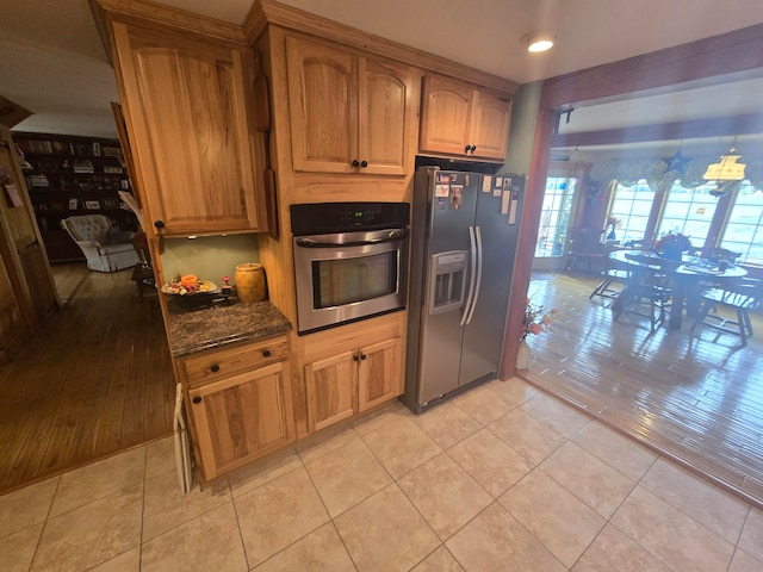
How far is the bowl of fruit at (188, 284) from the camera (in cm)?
184.0
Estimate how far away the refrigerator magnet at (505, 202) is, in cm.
218.6
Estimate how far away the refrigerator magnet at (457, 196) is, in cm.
192.8
